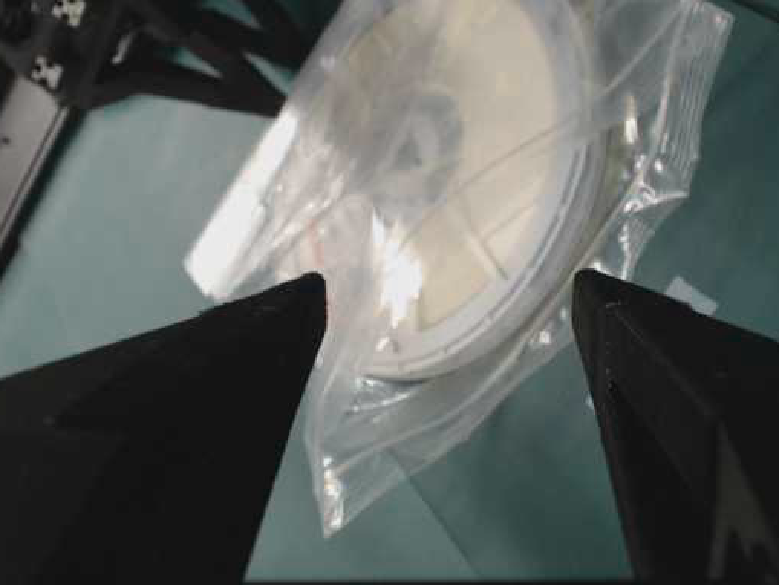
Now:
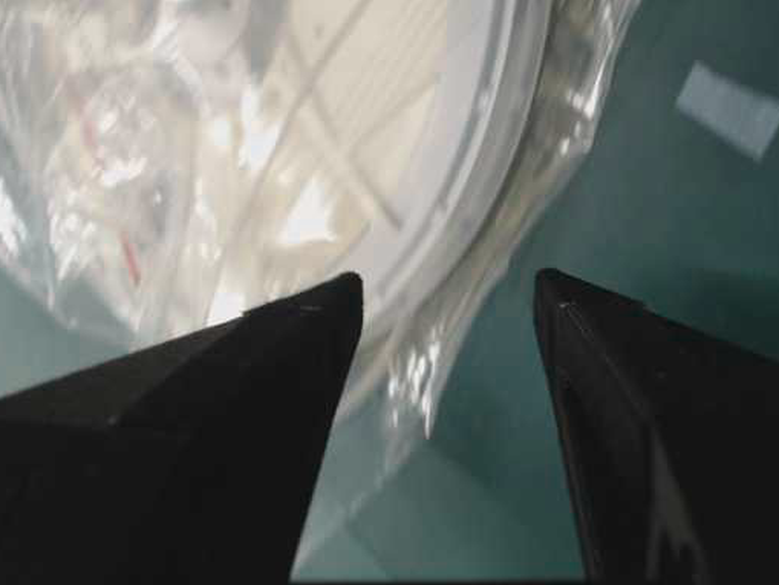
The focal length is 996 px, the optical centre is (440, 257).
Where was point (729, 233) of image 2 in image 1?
hidden
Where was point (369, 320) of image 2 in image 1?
[481, 341]
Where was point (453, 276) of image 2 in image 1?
[533, 313]
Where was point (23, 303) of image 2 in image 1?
hidden
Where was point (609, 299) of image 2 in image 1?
on the gripper
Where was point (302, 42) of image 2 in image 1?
[462, 184]
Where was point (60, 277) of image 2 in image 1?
hidden
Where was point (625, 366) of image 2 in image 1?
on the gripper
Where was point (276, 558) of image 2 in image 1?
on the gripper
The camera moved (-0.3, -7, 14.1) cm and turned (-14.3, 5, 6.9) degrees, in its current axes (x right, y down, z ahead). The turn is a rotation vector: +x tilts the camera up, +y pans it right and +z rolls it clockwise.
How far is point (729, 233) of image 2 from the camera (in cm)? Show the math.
Same point in image 1: hidden, so can't triangulate
Estimated depth ≈ 15.4 cm
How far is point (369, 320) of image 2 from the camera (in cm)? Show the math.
Same point in image 1: (481, 341)
Lens distortion: small
Without the rotation = (481, 341) rotated by (14.3, -5, -6.9) degrees = (389, 91)
Parallax in y = 91 − 320 = -229 px
Pixels from centre = 91 − 257 = -166 px
Depth = (focal length × move down − pixels from centre × move ahead) / parallax = (996 × (-7) − (-166) × 14.1) / (-229) = (-6972 − (-2340.6)) / (-229) = -4631.4 / (-229) = 20.2 cm
